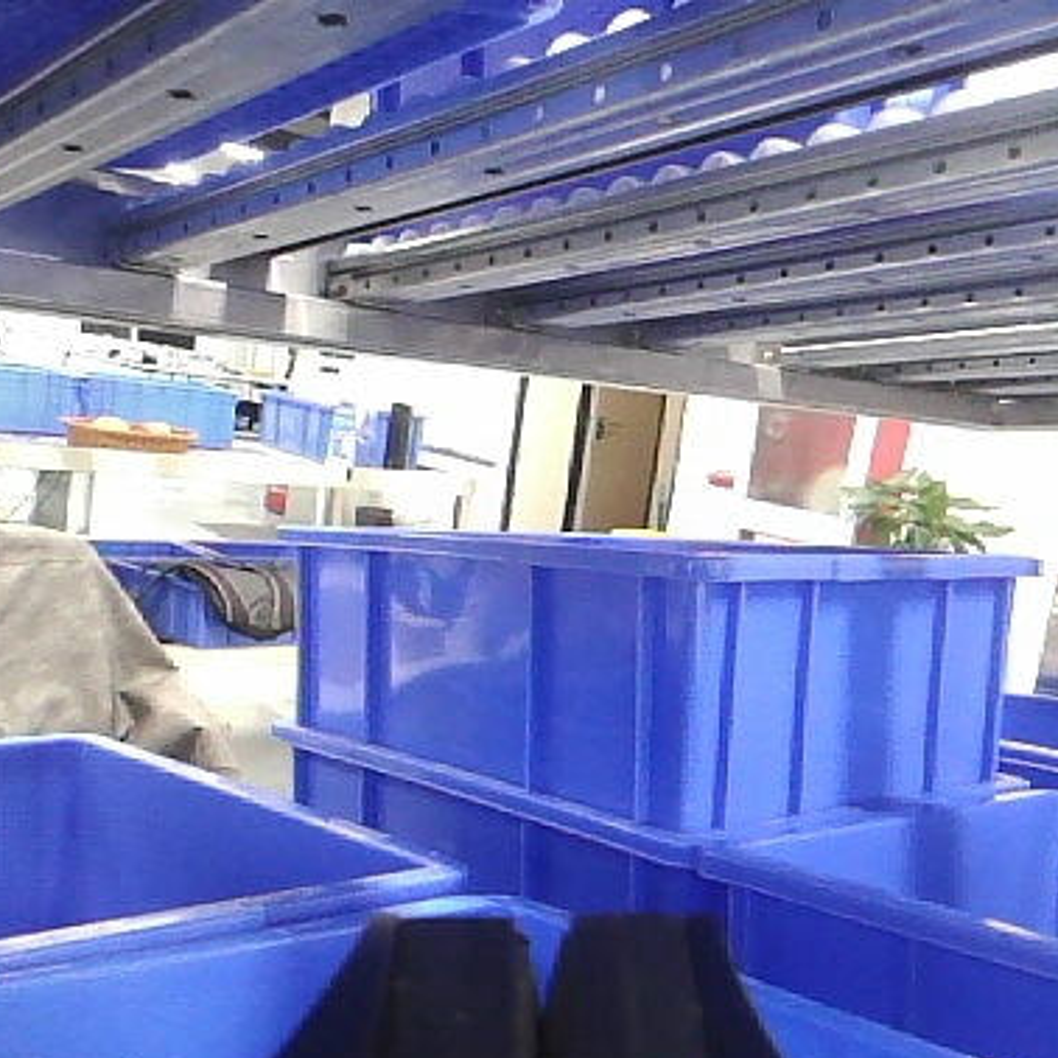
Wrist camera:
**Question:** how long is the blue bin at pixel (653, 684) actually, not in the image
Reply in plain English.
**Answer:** around 48.6 centimetres

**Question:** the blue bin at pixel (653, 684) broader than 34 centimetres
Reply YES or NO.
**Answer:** NO.

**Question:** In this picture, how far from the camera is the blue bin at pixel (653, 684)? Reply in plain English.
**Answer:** Somewhere near 75.6 centimetres.

